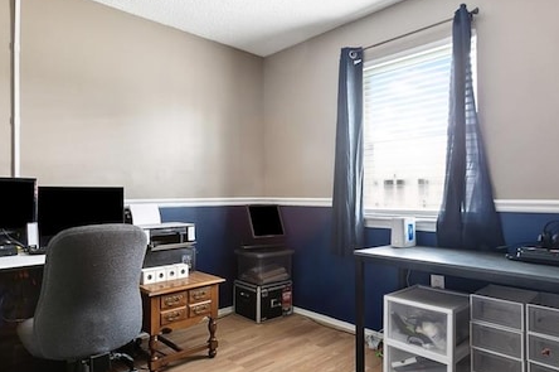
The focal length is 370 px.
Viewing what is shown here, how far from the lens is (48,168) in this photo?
2.50m

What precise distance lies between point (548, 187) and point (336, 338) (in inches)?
69.5

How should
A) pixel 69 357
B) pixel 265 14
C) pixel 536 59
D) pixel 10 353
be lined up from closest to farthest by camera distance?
1. pixel 69 357
2. pixel 10 353
3. pixel 536 59
4. pixel 265 14

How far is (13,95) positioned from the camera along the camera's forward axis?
236 centimetres

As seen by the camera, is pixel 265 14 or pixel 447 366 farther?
pixel 265 14

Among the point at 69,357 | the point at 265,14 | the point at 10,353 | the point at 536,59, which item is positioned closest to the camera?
the point at 69,357

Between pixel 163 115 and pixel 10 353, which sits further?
pixel 163 115

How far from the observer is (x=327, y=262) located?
135 inches

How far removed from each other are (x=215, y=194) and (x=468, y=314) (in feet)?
7.42

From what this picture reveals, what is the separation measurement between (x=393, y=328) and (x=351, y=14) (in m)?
2.45

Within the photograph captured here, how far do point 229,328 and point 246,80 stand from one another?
246 centimetres

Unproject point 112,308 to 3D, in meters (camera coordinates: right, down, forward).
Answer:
(-0.79, 0.58, 1.66)

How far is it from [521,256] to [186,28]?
3025 millimetres

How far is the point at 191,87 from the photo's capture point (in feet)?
11.3

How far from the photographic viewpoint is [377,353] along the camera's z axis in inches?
110

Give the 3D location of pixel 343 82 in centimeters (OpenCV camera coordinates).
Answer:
(51, -85, 326)

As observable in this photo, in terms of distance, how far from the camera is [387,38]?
3153 mm

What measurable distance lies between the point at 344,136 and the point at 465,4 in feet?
3.78

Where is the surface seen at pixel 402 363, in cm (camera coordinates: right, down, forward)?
(73, 108, 230)

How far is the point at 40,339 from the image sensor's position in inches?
60.8

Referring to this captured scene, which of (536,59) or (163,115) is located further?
(163,115)

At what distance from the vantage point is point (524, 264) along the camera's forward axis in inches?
83.9

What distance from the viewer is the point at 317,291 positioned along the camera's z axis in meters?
3.49
